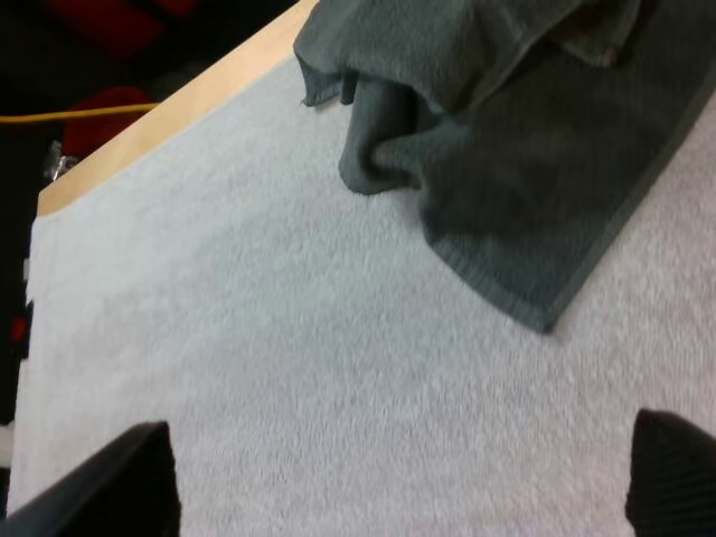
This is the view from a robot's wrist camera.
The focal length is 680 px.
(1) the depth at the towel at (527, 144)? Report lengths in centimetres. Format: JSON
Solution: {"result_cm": 42.8}
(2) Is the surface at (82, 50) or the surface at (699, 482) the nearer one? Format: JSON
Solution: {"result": "surface at (699, 482)"}
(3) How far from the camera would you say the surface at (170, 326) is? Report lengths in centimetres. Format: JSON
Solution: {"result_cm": 64.5}
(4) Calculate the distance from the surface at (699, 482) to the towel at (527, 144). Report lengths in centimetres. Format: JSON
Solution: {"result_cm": 36.6}
